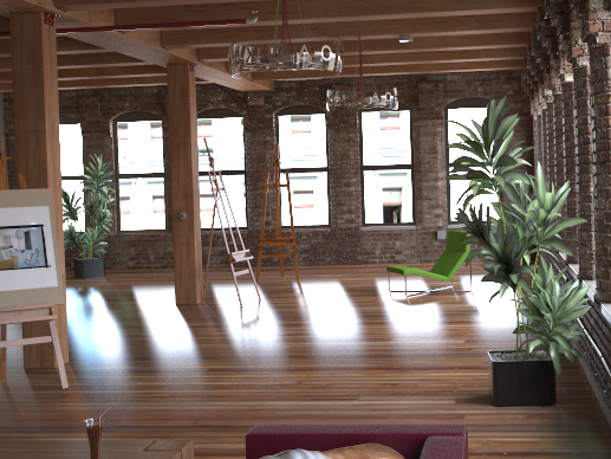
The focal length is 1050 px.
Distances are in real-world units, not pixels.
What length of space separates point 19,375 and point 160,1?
3375 millimetres

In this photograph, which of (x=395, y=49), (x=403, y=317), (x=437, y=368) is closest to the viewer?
(x=437, y=368)

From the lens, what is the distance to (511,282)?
698 cm

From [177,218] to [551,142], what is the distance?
481 centimetres

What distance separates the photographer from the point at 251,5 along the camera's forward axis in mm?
10238

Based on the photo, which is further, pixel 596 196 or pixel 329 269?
pixel 329 269

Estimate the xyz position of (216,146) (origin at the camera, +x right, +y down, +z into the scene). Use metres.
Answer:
(-1.56, -1.48, 18.56)

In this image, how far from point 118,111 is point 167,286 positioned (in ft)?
13.7

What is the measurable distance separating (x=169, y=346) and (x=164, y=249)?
8.52 metres

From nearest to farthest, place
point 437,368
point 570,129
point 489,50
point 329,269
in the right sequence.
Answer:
point 437,368, point 570,129, point 489,50, point 329,269

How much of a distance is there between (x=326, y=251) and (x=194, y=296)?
16.2 feet

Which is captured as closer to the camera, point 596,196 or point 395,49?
point 596,196

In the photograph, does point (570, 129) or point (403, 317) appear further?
point (403, 317)

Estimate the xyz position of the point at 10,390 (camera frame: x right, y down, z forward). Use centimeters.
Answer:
(-230, 125, 833)

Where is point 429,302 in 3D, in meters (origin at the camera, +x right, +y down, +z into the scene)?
(1.53, 0.89, 12.82)

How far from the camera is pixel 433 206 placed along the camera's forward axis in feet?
58.3

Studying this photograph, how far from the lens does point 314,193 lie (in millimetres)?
18269

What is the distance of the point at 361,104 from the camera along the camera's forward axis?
11.3 metres

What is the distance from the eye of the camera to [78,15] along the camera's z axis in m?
9.58

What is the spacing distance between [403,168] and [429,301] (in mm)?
5389

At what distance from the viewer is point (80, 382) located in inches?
337

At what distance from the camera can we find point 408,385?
789cm

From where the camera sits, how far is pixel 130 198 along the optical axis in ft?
61.9
